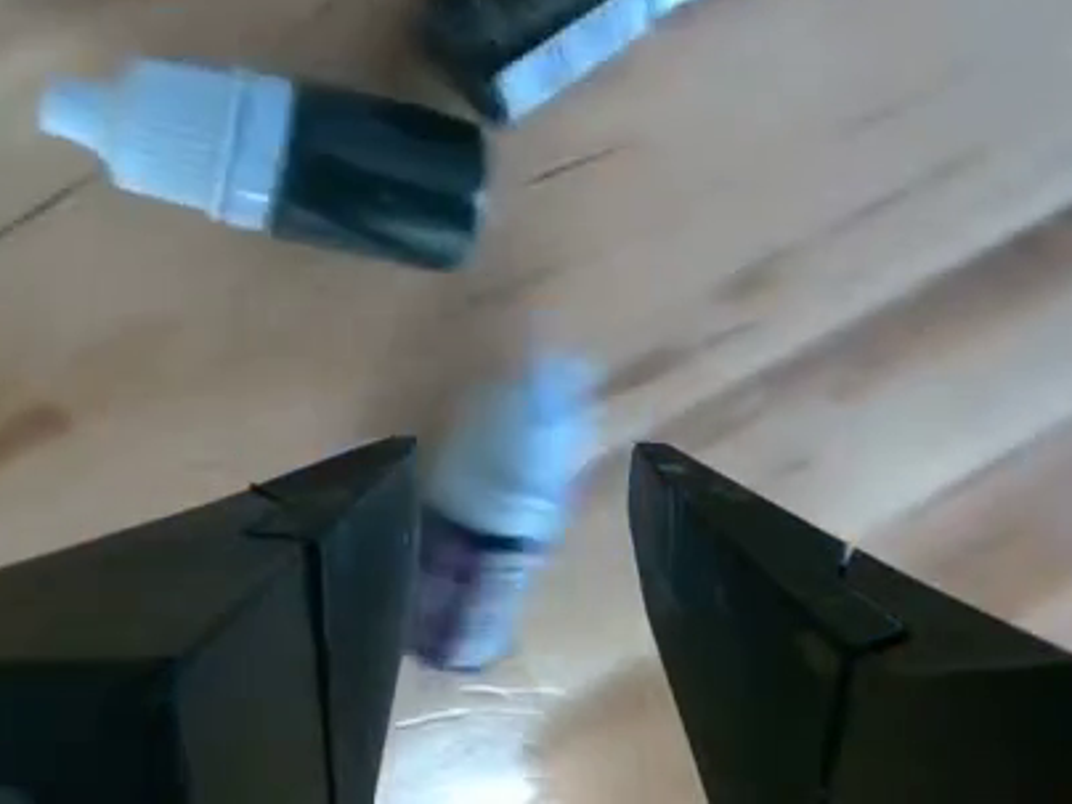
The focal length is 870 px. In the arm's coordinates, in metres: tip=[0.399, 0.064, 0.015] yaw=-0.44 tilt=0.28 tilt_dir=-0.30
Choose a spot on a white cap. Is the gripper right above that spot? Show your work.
White cap: at (492, 524)
Spot straight below the gripper: (491, 420)
Offset right in the image ~ -0.002 m
Offset up in the image ~ -0.012 m
Image right, in the arm's axes = (cos(yaw), sin(yaw)) = (cos(-0.44), sin(-0.44)) = (0.905, -0.426)
Image up, in the arm's axes = (-sin(yaw), cos(yaw)) = (0.426, 0.905)
Move = offset right * image right + offset up * image up = -0.002 * (0.905, -0.426) + (-0.012) * (0.426, 0.905) = (-0.007, -0.010) m
New position = tip + move = (0.399, 0.064) + (-0.007, -0.010) = (0.392, 0.054) m
Distance to move = sqrt((-0.007)**2 + (-0.010)**2) = 0.012 m
Lined up (within 0.02 m)? 0.012 < 0.02, so yes
